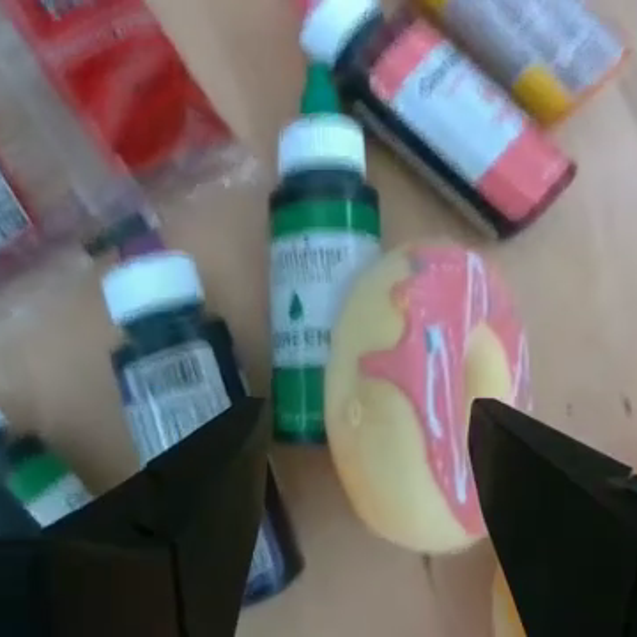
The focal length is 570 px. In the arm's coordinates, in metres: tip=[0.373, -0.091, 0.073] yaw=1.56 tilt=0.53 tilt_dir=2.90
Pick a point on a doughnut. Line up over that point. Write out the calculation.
Doughnut: pixel (430, 399)
Spot straight below the gripper: (335, 423)
Gap right in the picture ≈ 0.022 m
Gap up in the picture ≈ 0.005 m
Picture right, in the arm's axes = (cos(yaw), sin(yaw)) = (cos(1.56), sin(1.56)) = (0.011, 1.000)
Picture up, in the arm's axes = (-sin(yaw), cos(yaw)) = (-1.000, 0.011)
Move = gap right × picture right + gap up × picture up = 0.022 × (0.011, 1.000) + 0.005 × (-1.000, 0.011) = (-0.005, 0.022) m
New position = tip + move = (0.373, -0.091) + (-0.005, 0.022) = (0.368, -0.069) m
Length of the move = √((-0.005)² + 0.022²) = 0.023 m
Lined up to begin with (within 0.02 m)? 0.023 ≥ 0.02, so no
